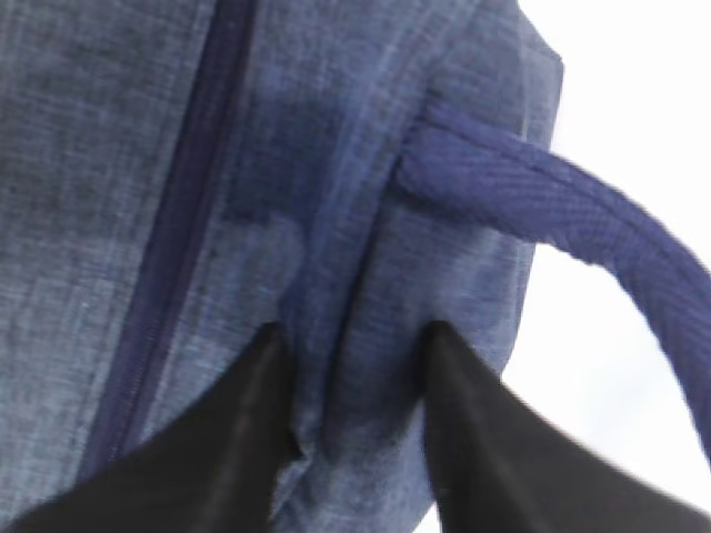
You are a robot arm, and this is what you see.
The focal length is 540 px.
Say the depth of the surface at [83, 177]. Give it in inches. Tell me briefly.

The depth is 4.4 inches.

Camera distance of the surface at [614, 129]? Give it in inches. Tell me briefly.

Somewhere near 9.5 inches.

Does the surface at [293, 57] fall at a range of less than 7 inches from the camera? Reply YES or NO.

YES

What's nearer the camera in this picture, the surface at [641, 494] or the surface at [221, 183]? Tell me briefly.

The surface at [641, 494] is in front.

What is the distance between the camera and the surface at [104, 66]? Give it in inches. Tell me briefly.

About 4.2 inches from the camera.

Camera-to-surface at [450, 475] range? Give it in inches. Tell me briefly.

Looks like 3.6 inches.

